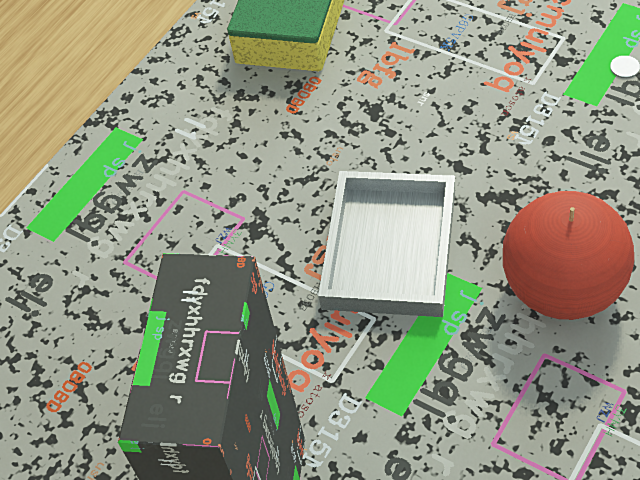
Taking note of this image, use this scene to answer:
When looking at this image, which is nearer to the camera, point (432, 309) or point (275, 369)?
point (275, 369)

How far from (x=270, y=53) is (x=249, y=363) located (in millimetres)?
373

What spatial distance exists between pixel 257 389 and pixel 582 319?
25.0cm

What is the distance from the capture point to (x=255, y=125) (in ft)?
2.70

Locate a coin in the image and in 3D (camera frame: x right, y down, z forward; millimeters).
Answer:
[625,67], at (214, -121, 813)

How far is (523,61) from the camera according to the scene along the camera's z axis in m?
0.83

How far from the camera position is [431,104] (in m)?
0.81

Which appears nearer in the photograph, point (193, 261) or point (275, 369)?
point (193, 261)

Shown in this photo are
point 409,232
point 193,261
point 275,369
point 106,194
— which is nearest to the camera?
point 193,261

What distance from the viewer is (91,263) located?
76.7 centimetres

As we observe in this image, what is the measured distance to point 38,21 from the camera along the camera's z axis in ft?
6.35

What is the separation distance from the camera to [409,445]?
2.184 feet

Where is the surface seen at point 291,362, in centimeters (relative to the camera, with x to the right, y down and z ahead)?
(-1.7, 7.5, 70.6)

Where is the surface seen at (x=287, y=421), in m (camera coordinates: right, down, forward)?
(-0.017, 0.096, 0.616)

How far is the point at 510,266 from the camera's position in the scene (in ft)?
2.22

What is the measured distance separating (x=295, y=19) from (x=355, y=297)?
0.23 m

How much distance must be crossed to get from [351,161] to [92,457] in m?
0.26

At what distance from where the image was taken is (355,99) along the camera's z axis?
0.83m
